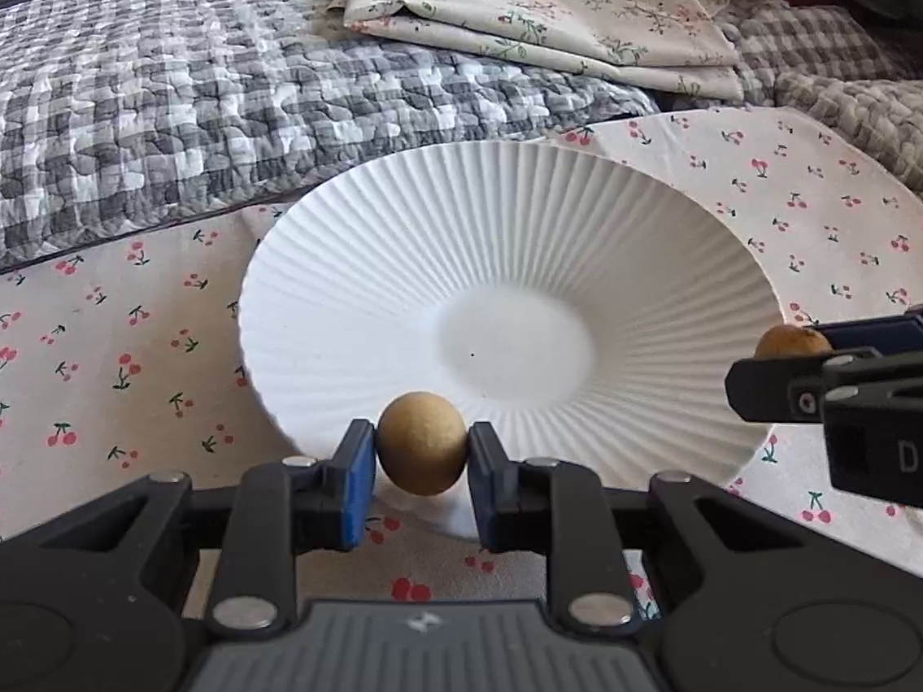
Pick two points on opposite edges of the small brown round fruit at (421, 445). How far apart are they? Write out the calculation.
True span ≈ 2.5 cm
Opposite edges: (421, 392), (421, 495)
Span in the image = 495 - 392 = 103 px
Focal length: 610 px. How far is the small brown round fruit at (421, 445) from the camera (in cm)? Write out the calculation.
Distance from the camera = focal length * true span / span in the image = 610 * 2.5 / 103 = 14.8 cm
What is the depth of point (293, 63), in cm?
36.5
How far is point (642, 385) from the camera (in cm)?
22.4
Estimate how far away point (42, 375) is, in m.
0.241
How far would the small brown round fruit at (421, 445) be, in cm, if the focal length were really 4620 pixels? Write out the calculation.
Distance from the camera = focal length * true span / span in the image = 4620 * 2.5 / 103 = 112.1 cm
